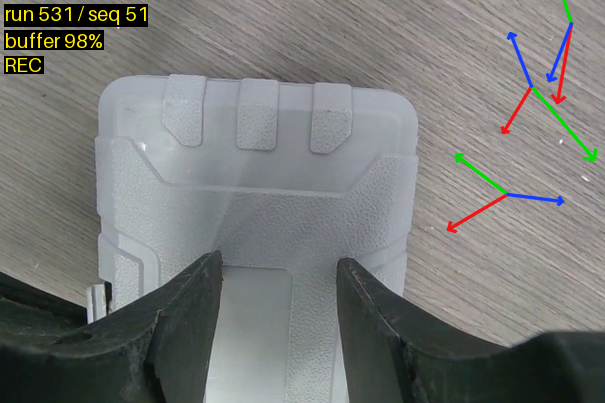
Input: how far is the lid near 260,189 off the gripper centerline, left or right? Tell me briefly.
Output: Maybe 0.5 centimeters left.
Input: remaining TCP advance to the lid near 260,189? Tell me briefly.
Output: Estimated 1.8 centimeters.
